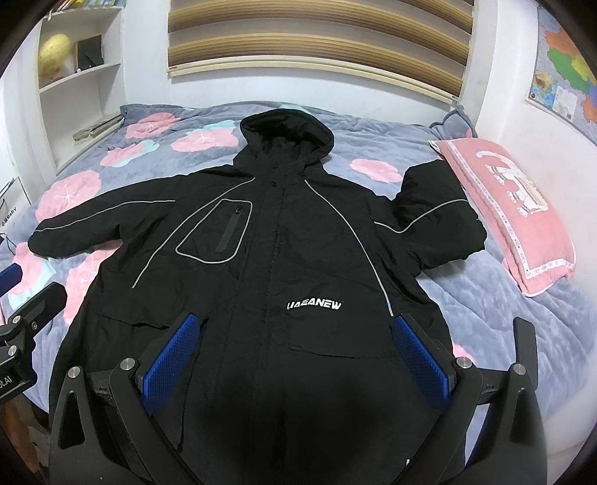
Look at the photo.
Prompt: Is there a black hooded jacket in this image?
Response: yes

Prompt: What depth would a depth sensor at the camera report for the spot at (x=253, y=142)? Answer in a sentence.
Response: The depth is 22.3 in.

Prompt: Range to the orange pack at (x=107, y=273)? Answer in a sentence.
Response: I don't see any orange pack in this image.

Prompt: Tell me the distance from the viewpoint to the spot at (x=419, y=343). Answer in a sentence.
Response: The camera is 3.2 in from the spot at (x=419, y=343).

